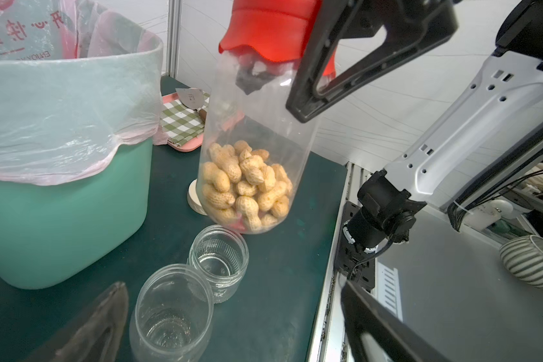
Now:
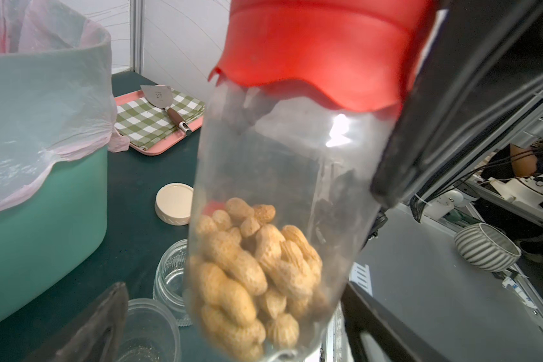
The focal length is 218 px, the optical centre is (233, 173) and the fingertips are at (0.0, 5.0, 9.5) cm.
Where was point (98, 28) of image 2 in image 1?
[152, 36]
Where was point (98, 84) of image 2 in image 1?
[153, 82]
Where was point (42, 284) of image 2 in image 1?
[96, 254]
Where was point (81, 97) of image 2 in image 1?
[139, 93]
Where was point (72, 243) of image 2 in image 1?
[120, 220]
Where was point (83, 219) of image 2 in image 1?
[132, 199]
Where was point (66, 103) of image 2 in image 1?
[129, 97]
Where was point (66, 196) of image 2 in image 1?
[121, 176]
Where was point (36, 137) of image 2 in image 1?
[107, 124]
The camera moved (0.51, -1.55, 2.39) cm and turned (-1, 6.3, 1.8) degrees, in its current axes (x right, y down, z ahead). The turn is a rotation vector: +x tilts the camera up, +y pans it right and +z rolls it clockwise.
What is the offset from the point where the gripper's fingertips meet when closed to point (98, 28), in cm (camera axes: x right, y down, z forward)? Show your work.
In image 1: (152, 36)
Lens distortion: small
With the camera's turn undone = (152, 36) rotated by (1, -6.3, -1.8) degrees = (118, 27)
Parallax in x = 118 − 98 = 20 px
Pixels from centre = 118 − 233 = -115 px
Depth = (focal length × move right − pixels from centre × move ahead) ÷ parallax = (218 × 0.51 − (-115) × 2.39) ÷ 20 = (111.18 − (-274.85)) ÷ 20 = 386.03 ÷ 20 = 19.3 cm
Right of the camera ≈ -12.0 cm
Down from the camera ≈ -12.1 cm
Offset = (right, down, depth) − fingertips = (-12.0, -12.1, 19.3) − (0.0, 5.0, 9.5) = (-12.0, -17.1, 9.8) cm
Would closing now pinch that exact spot? no
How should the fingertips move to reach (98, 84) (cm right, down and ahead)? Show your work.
In image 1: (153, 82)
Lens distortion: small
With the camera's turn undone = (153, 82) rotated by (1, -6.3, -1.8) degrees = (121, 76)
Parallax in x = 121 − 98 = 23 px
Pixels from centre = 121 − 233 = -112 px
Depth = (focal length × move right − pixels from centre × move ahead) ÷ parallax = (218 × 0.51 − (-112) × 2.39) ÷ 23 = (111.18 − (-267.68)) ÷ 23 = 378.86 ÷ 23 = 16.5 cm
Right of the camera ≈ -10.3 cm
Down from the camera ≈ -6.3 cm
Offset = (right, down, depth) − fingertips = (-10.3, -6.3, 16.5) − (0.0, 5.0, 9.5) = (-10.3, -11.3, 7.0) cm
Would closing now pinch that exact spot? no
